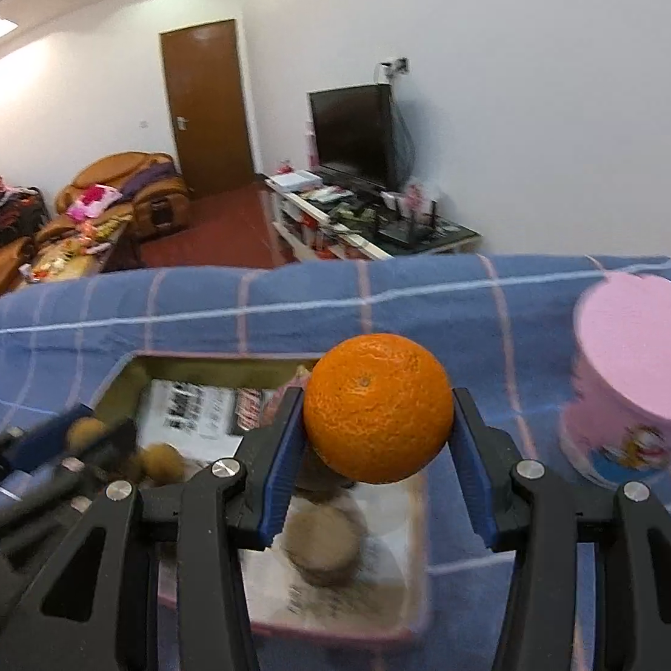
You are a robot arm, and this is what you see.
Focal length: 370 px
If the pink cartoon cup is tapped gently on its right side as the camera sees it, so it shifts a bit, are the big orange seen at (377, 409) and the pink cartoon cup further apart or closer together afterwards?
Closer together.

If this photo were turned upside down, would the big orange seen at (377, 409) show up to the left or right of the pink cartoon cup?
Right.

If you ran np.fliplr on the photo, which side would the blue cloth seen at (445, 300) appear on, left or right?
Left.

